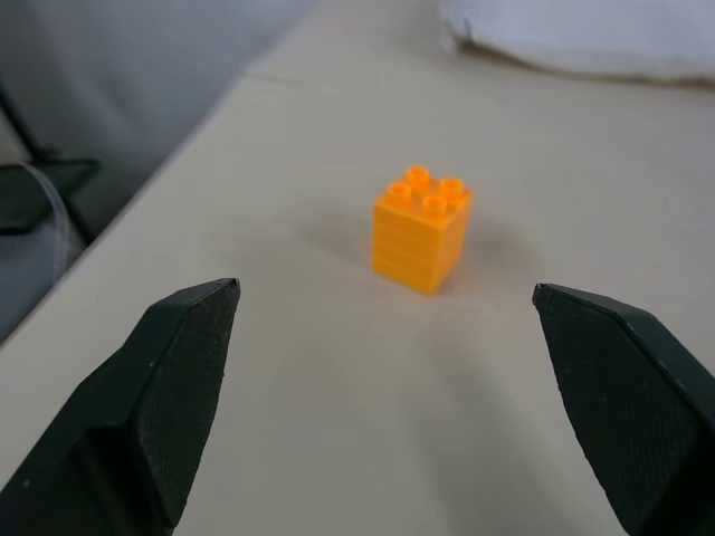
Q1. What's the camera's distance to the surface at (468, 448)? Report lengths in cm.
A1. 12.8cm

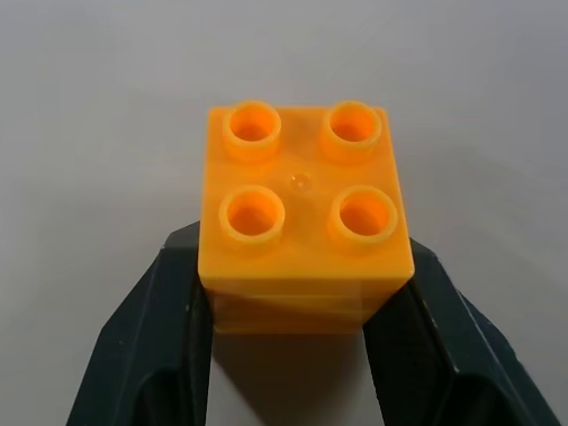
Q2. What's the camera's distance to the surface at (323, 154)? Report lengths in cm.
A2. 7.8cm

